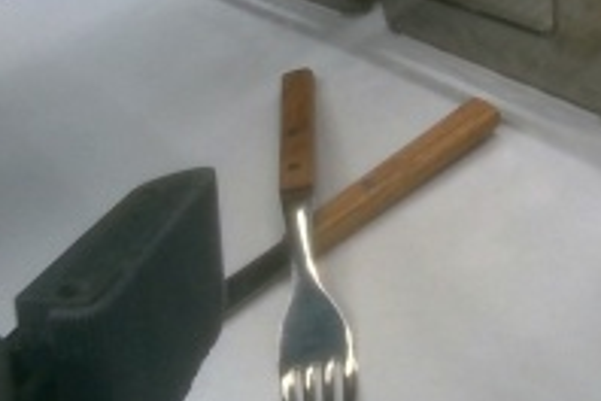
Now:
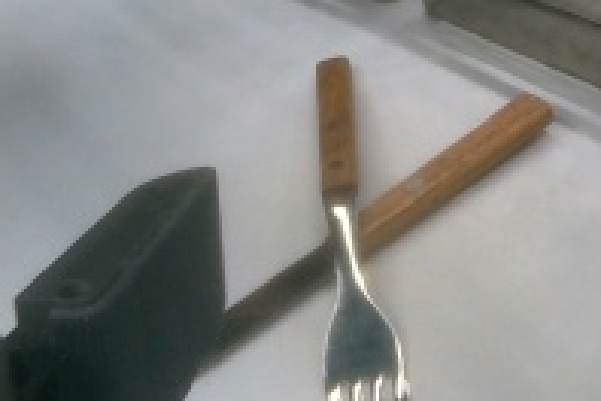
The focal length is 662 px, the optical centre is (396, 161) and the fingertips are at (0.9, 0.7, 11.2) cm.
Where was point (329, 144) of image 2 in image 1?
[288, 148]
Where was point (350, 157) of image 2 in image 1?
[308, 160]
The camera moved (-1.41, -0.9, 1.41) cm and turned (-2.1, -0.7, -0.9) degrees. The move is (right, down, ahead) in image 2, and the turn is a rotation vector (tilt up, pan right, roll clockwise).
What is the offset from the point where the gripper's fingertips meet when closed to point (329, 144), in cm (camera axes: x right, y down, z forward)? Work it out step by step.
In image 1: (288, 148)
Lens distortion: small
Without the rotation = (288, 148) rotated by (2.1, 0.7, 0.9) degrees = (297, 122)
Shift in x = 297 - 329 = -32 px
Pixels from centre = 297 - 396 = -99 px
Depth = (focal length * move right - pixels from centre * move ahead) / shift = (662 * (-1.41) - (-99) * 1.41) / (-32) = (-933.42 - (-139.59)) / (-32) = -793.83 / (-32) = 24.8 cm
Right of the camera = (x - centre x) * depth / focal length = (329 - 396) * 24.8 / 662 = -2.5 cm
Down from the camera = (y - centre y) * depth / focal length = (144 - 161) * 24.8 / 662 = -0.6 cm
From the fingertips = (right, down, depth) - fingertips = (-2.5, -0.6, 24.8) - (0.9, 0.7, 11.2) = (-3.4, -1.3, 13.6) cm
Would closing now pinch that exact spot? no
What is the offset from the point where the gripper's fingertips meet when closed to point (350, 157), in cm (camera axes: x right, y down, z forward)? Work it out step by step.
In image 1: (308, 160)
Lens distortion: small
Without the rotation = (308, 160) rotated by (2.1, 0.7, 0.9) degrees = (316, 134)
Shift in x = 316 - 350 = -34 px
Pixels from centre = 316 - 396 = -80 px
Depth = (focal length * move right - pixels from centre * move ahead) / shift = (662 * (-1.41) - (-80) * 1.41) / (-34) = (-933.42 - (-112.8)) / (-34) = -820.62 / (-34) = 24.1 cm
Right of the camera = (x - centre x) * depth / focal length = (350 - 396) * 24.1 / 662 = -1.7 cm
Down from the camera = (y - centre y) * depth / focal length = (157 - 161) * 24.1 / 662 = -0.1 cm
From the fingertips = (right, down, depth) - fingertips = (-1.7, -0.1, 24.1) - (0.9, 0.7, 11.2) = (-2.6, -0.8, 12.9) cm
Would closing now pinch that exact spot? no
